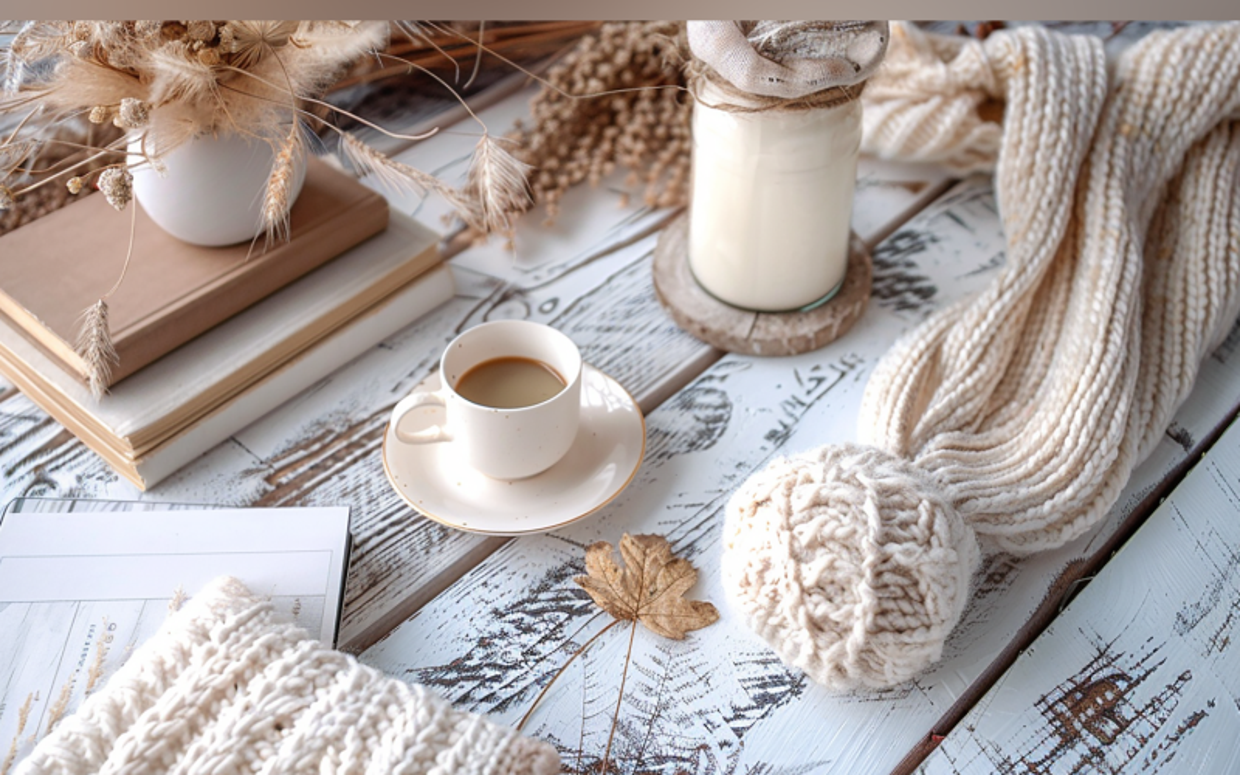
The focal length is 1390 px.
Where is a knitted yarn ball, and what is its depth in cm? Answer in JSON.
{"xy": [847, 564], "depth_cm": 60.3}
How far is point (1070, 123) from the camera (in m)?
0.802
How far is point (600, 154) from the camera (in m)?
0.904
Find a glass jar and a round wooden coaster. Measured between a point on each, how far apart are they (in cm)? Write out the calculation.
Glass jar: at (772, 202), depth ≈ 74.3 cm
Round wooden coaster: at (747, 321), depth ≈ 79.9 cm
Gap across the image ≈ 6.1 cm
Depth gap = 79.9 − 74.3 = 5.6 cm
Straight-line distance = √(gap across the image² + depth gap²) = √(6.1² + 5.6²) = 8.3 cm
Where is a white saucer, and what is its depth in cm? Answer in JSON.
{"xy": [532, 495], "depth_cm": 71.0}
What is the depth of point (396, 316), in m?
0.809
